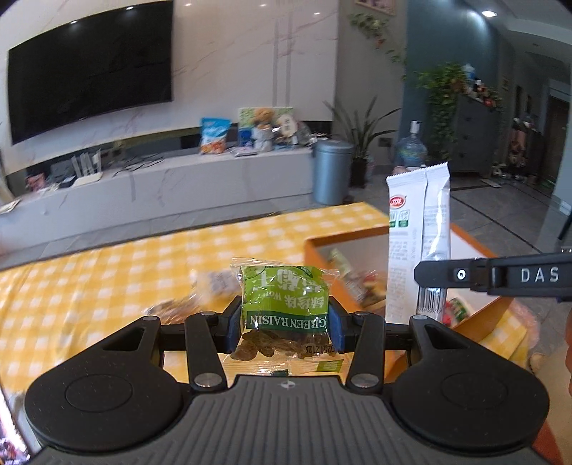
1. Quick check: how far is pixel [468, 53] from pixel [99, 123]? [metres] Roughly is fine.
Close to 3.6 m.
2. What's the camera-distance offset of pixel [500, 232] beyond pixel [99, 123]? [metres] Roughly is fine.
Close to 0.2 m.
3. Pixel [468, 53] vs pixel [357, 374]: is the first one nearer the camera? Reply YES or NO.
NO
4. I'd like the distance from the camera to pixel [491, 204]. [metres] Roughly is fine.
It's roughly 1.9 m from the lens.
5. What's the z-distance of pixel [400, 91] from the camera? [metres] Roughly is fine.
Looks like 2.0 m.
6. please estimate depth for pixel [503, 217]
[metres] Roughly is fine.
Around 1.7 m.
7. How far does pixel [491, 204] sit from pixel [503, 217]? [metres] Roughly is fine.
Roughly 0.3 m.
